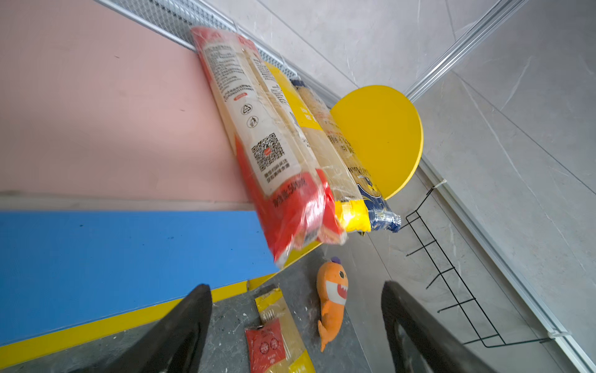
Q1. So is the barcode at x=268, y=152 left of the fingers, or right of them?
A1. left

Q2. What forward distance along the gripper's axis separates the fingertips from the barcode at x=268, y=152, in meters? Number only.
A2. 0.089

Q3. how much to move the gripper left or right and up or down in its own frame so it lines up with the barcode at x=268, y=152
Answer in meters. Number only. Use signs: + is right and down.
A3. -0.021, -0.032

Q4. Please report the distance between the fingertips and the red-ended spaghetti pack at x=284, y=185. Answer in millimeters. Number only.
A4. 69

